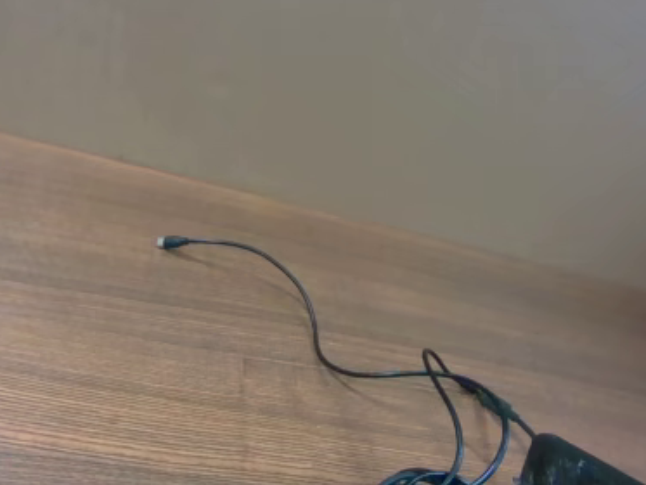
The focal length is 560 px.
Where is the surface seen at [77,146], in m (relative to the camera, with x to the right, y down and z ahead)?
(-0.260, -0.102, 0.571)

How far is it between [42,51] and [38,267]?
0.253 meters

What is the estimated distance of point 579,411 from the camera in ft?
1.569

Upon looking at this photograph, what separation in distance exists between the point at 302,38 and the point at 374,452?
0.394m

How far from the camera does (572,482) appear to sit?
0.084 meters

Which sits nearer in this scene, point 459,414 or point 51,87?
point 459,414

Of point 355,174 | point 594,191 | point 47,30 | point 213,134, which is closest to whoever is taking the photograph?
point 47,30

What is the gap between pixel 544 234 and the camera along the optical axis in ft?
2.400

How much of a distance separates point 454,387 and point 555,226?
36.3 centimetres

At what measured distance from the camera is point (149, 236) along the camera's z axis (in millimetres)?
474

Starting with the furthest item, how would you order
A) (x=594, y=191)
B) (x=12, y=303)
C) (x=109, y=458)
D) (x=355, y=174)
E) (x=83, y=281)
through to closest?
(x=594, y=191) → (x=355, y=174) → (x=83, y=281) → (x=12, y=303) → (x=109, y=458)

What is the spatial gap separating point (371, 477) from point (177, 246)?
250mm

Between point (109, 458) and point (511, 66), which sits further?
point (511, 66)

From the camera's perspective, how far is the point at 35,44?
515mm

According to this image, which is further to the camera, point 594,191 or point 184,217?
point 594,191

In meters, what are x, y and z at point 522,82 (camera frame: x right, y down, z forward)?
(0.208, -0.169, 0.621)

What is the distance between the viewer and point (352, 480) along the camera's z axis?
0.324 meters

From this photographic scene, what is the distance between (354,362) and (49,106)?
39.7cm

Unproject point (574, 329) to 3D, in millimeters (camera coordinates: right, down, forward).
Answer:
(260, 92, 612)

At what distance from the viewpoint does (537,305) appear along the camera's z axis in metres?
0.638

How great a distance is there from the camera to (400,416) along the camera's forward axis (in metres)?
0.390

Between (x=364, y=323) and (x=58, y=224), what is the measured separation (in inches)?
10.49

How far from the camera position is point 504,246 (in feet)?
2.399
